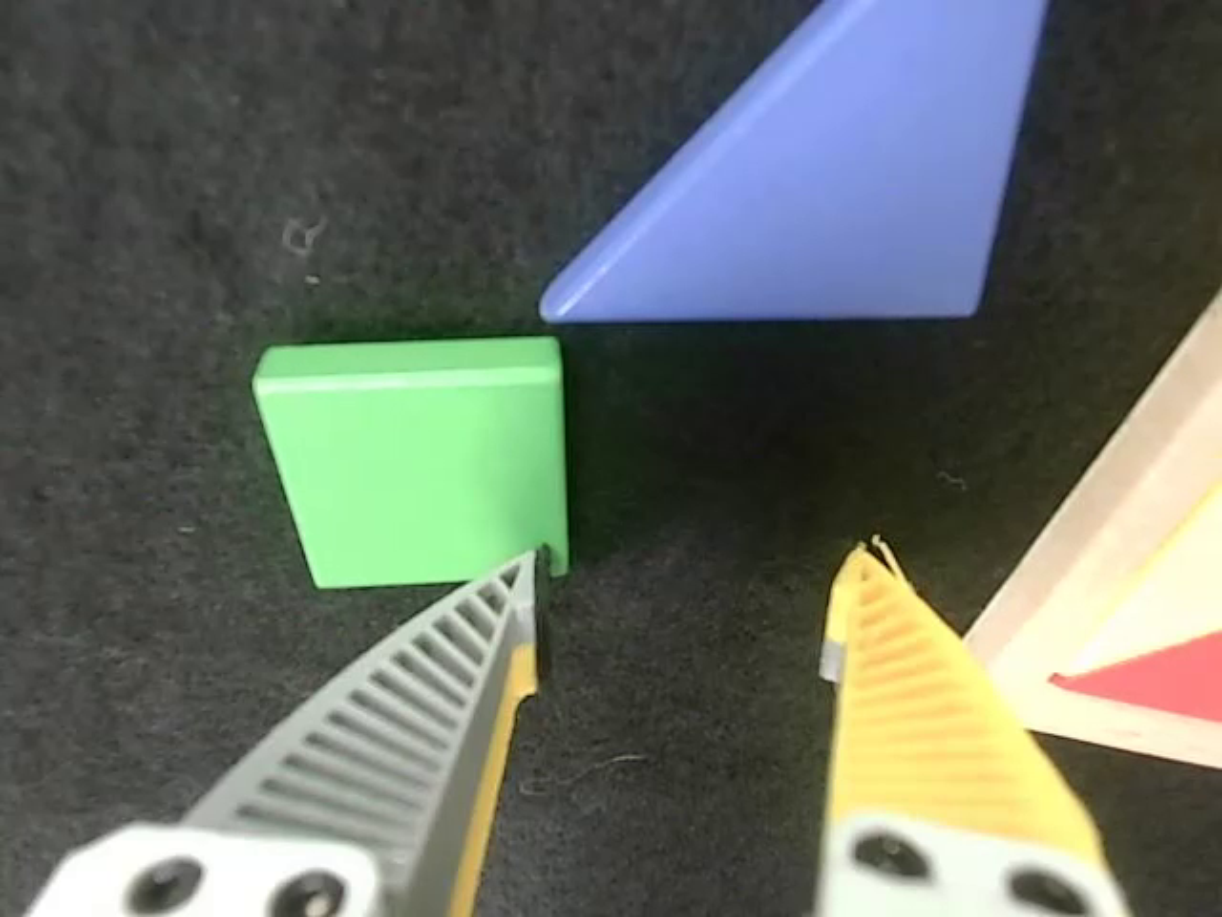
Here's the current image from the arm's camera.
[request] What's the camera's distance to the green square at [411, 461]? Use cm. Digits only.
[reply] 10.8
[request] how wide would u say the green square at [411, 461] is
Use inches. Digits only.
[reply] 1.4
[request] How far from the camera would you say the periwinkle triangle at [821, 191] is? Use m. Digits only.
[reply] 0.088
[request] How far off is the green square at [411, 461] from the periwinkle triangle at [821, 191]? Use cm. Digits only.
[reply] 5.7
